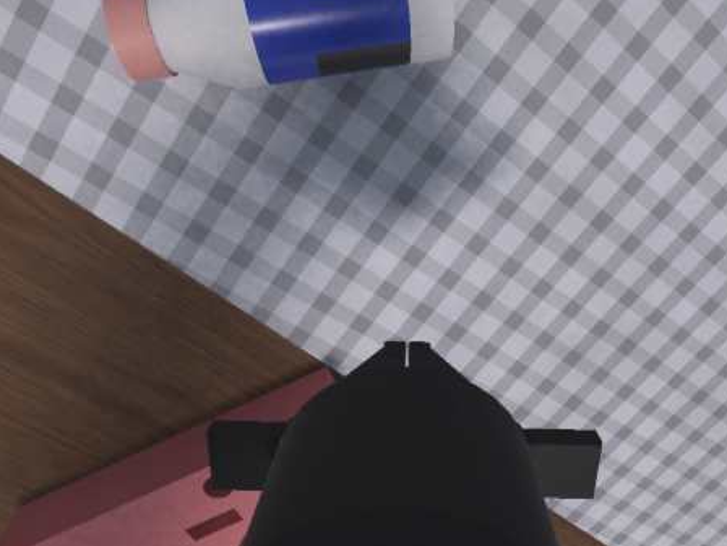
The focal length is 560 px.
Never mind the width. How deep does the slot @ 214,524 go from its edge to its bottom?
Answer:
0.01 m
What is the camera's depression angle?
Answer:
65°
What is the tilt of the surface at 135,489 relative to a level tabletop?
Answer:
89°
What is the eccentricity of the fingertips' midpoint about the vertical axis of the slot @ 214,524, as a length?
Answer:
0.15 m
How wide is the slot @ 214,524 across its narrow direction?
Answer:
0.01 m
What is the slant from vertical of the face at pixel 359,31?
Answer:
68°
